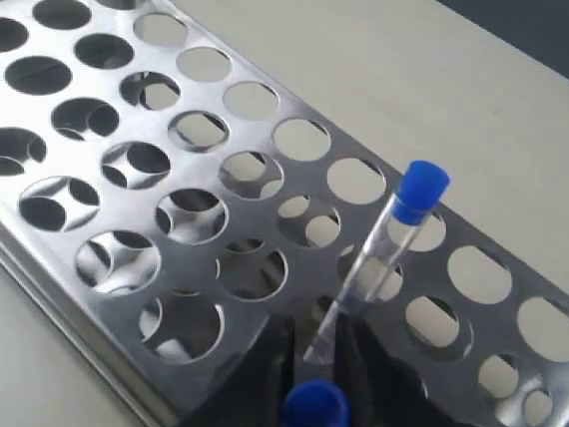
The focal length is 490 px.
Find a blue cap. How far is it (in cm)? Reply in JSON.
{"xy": [424, 184], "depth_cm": 13.3}
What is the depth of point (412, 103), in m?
0.35
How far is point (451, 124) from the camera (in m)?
0.35
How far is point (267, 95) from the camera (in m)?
0.33
